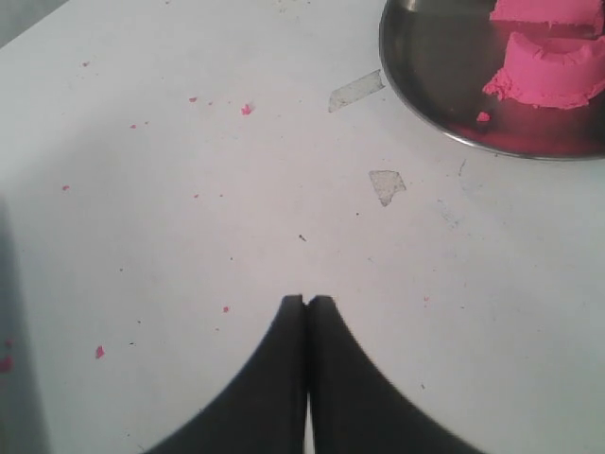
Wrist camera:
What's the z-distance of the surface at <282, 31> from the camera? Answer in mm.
~452 mm
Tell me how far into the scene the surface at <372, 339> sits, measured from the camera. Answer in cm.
~29.6 cm
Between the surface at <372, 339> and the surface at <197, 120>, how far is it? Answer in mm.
~251 mm
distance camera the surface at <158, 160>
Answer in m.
~0.416 m
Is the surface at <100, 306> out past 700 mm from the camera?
no
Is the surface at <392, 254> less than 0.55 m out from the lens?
yes
